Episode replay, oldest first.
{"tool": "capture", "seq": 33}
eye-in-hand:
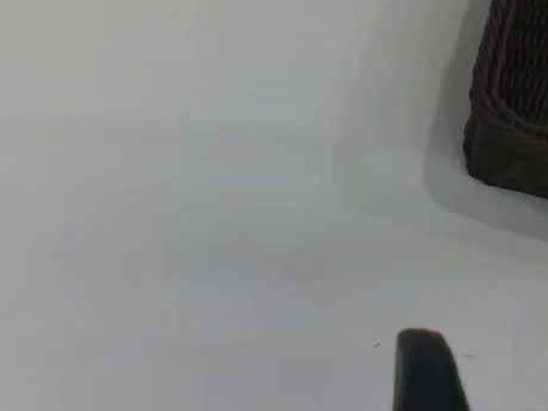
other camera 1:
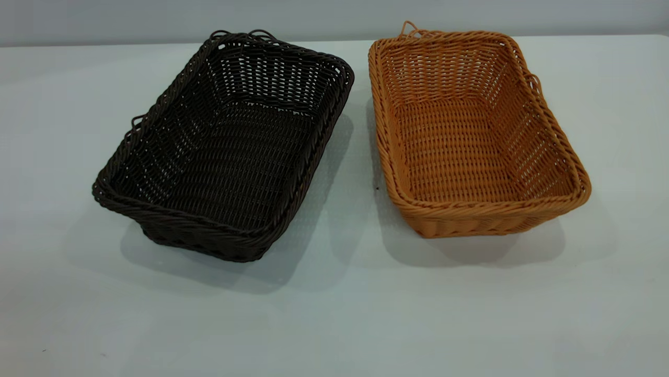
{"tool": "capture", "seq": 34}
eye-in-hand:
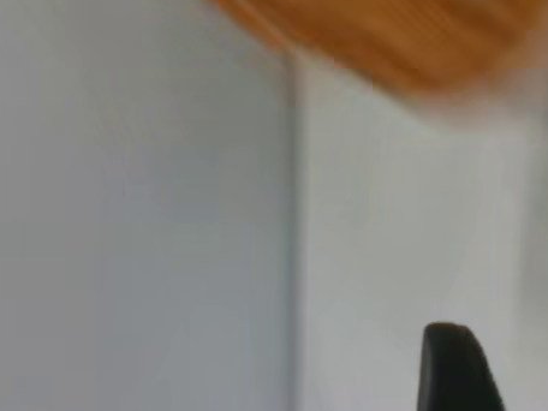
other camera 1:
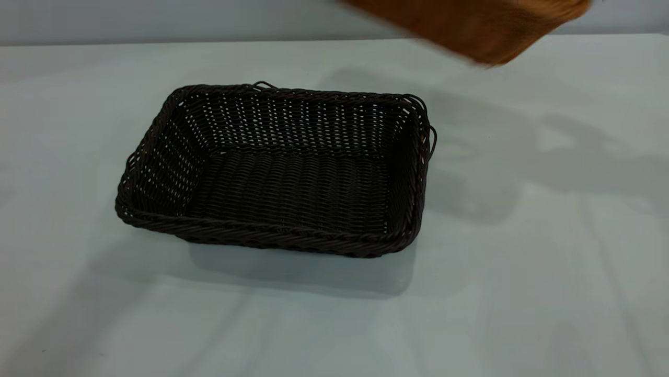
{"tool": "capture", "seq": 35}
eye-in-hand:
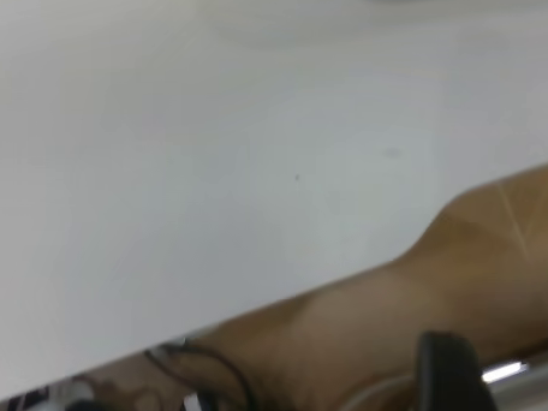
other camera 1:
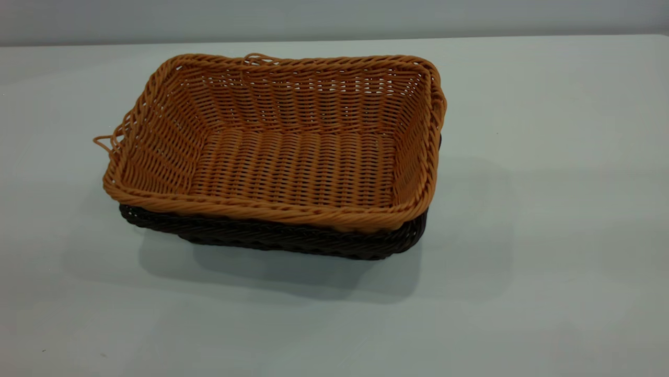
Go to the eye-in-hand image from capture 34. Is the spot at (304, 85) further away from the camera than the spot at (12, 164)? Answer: Yes.
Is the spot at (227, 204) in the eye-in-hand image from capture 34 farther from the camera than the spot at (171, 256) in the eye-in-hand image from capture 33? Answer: Yes.
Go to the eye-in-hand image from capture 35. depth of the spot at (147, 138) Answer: ~448 mm.
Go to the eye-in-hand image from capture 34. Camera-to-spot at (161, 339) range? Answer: ~571 mm.
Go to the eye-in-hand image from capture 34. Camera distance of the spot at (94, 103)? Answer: ~499 mm.
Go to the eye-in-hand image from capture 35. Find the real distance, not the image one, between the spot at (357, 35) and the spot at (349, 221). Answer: ~116 mm.
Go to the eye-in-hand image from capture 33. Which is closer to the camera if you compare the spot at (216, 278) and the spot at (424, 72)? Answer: The spot at (216, 278).
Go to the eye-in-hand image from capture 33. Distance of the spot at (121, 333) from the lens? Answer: ~480 mm.
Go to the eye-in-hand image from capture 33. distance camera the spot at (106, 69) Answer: ~573 mm.
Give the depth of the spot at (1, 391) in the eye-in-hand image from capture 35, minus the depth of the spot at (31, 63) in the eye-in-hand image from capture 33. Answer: -143 mm.
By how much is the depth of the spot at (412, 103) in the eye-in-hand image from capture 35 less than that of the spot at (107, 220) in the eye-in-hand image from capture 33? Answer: 69 mm.
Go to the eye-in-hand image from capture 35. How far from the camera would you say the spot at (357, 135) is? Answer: ~445 mm.
